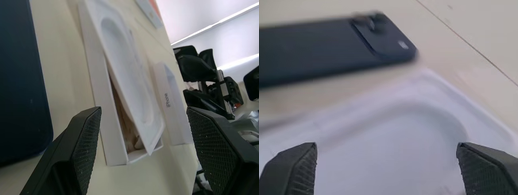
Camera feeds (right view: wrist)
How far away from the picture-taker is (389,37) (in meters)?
0.300

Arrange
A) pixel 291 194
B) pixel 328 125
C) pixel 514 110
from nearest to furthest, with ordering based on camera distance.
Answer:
1. pixel 291 194
2. pixel 328 125
3. pixel 514 110

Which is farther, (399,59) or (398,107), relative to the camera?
(399,59)

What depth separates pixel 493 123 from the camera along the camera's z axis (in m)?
0.224

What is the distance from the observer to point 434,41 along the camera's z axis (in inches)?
12.65

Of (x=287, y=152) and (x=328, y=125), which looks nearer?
(x=287, y=152)

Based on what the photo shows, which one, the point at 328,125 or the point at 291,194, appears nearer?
the point at 291,194

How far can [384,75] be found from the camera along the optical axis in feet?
0.867

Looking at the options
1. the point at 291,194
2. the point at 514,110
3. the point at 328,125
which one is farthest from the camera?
the point at 514,110

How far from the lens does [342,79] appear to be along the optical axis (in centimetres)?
25.1

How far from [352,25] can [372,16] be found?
2.8 centimetres

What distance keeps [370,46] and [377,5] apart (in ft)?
0.317

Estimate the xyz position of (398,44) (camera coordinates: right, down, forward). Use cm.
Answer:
(0.8, -4.7, 29.2)

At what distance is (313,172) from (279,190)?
26mm

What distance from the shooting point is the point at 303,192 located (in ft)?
0.250

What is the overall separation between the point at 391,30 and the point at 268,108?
0.486ft

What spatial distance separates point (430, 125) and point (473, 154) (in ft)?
0.349

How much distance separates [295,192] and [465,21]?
32.9 centimetres

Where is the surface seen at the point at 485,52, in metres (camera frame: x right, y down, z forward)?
(0.093, -0.042, 0.320)

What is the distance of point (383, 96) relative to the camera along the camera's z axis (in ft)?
0.720

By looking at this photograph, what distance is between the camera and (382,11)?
354 mm

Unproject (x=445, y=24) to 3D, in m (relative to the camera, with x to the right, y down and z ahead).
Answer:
(0.061, -0.077, 0.353)

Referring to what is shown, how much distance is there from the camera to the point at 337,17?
1.084ft
